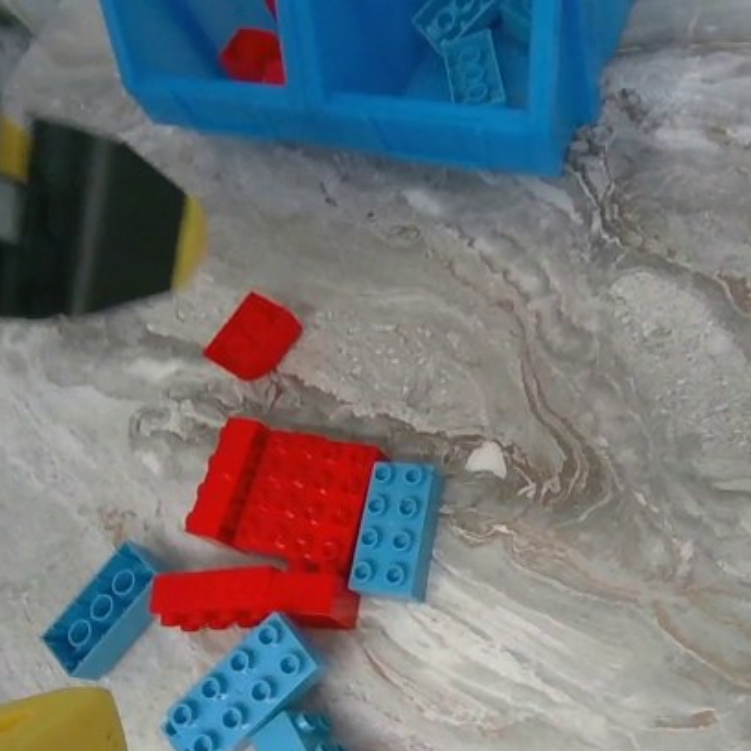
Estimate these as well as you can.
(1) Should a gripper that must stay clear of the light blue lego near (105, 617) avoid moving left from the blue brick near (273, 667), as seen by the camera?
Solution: Yes.
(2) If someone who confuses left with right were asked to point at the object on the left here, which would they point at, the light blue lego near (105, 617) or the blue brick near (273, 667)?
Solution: The blue brick.
